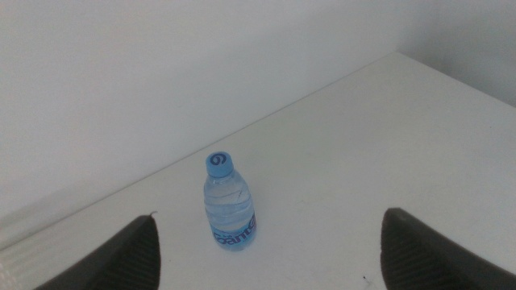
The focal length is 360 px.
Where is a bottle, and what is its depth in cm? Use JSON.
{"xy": [228, 200], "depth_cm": 45.4}
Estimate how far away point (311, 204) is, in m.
0.580
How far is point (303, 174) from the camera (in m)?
0.626
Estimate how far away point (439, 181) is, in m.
0.586
